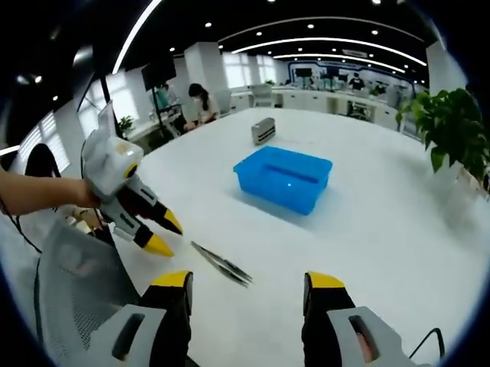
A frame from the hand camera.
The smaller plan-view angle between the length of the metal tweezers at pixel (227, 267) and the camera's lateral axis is 39 deg.
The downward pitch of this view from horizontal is 35 deg.
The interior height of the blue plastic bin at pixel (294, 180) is 1.9 inches.
